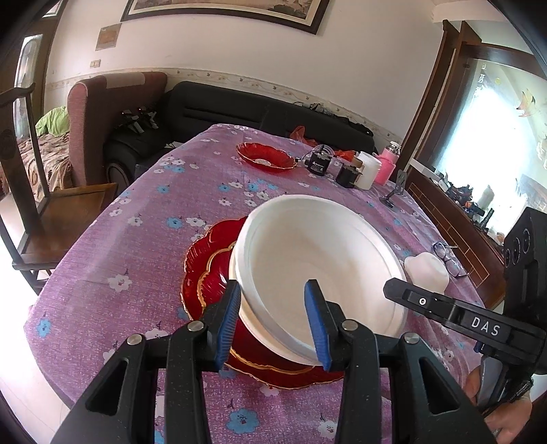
please estimate depth for the phone stand located at (x=397, y=191)
[cm] 58.4 cm
How far off is the pink bottle located at (x=388, y=164) from whoever took this picture, in cm? 69.3 cm
Which one is deeper in the image, the surface at (x=196, y=68) or the large white bowl located at (x=315, y=260)? the surface at (x=196, y=68)
Give me the range from the camera to the white jar located at (x=368, y=169). [cm] 59.5 cm
Which is farther away in this picture, the surface at (x=178, y=298) or the surface at (x=382, y=127)? the surface at (x=382, y=127)
